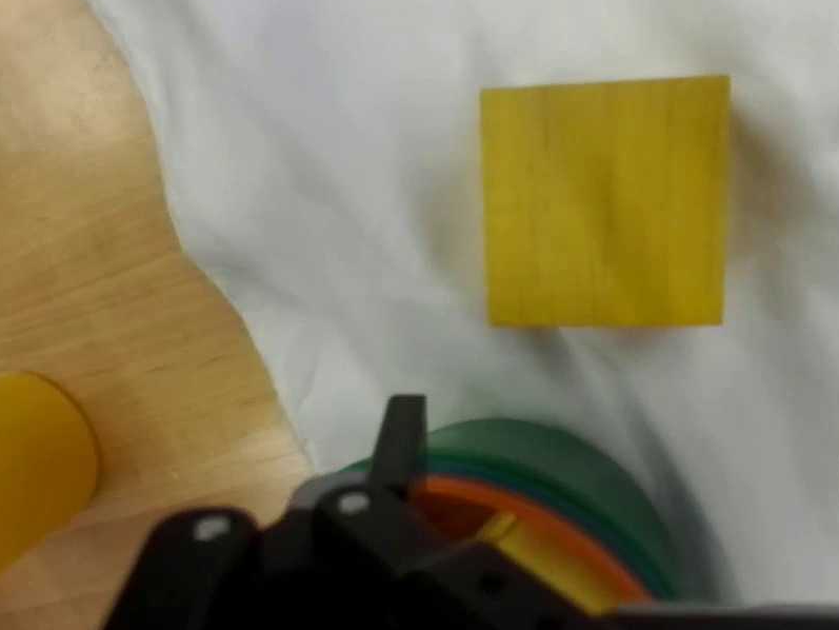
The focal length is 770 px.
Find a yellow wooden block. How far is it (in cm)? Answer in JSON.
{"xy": [605, 154], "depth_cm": 16.0}
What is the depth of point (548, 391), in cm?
22.3
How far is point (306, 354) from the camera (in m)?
0.24
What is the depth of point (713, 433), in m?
0.21
